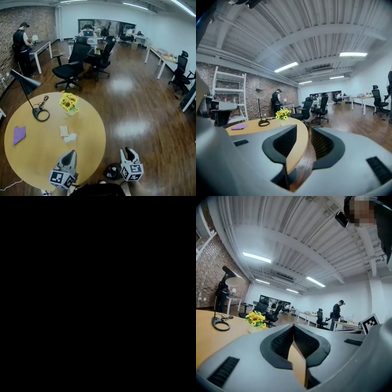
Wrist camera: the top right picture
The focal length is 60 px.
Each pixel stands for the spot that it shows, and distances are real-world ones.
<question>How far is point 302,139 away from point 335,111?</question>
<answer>That's roughly 3.25 metres.</answer>
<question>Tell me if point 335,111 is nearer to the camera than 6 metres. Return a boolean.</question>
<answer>True</answer>
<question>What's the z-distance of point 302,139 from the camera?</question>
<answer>It's about 0.34 metres away.</answer>
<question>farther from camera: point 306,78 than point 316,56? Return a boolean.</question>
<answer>True</answer>
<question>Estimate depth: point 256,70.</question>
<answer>Point 256,70 sits about 2.54 metres away.</answer>
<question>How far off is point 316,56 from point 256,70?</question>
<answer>Straight line: 2.98 metres.</answer>
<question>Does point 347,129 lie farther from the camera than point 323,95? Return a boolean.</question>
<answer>False</answer>
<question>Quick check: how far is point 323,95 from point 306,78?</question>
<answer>3.45 metres</answer>
